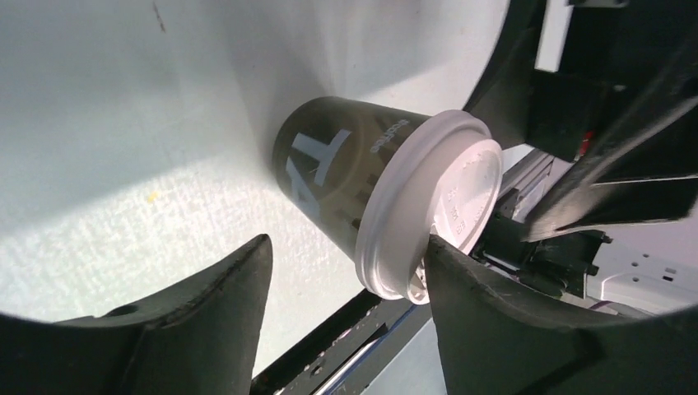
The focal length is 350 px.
The depth of the coffee seen at x=329, y=160 is 16 centimeters.
